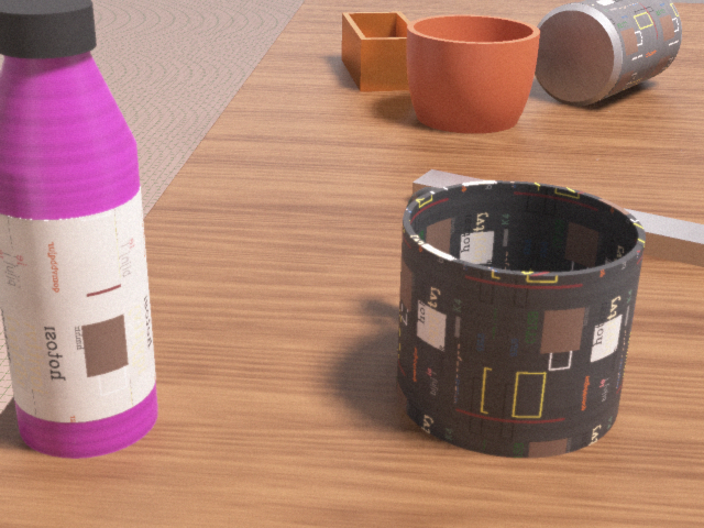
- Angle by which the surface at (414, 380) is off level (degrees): 90
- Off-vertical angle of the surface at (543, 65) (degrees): 0
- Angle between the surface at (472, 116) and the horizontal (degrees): 75
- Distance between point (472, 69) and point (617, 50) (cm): 12.2
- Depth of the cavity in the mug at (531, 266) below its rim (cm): 6.8
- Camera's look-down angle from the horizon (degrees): 26
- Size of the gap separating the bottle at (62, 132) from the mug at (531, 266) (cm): 9.0
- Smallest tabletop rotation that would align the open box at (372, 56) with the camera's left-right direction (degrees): 81
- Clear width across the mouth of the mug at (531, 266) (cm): 8.0
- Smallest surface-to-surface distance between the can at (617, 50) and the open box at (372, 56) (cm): 7.8
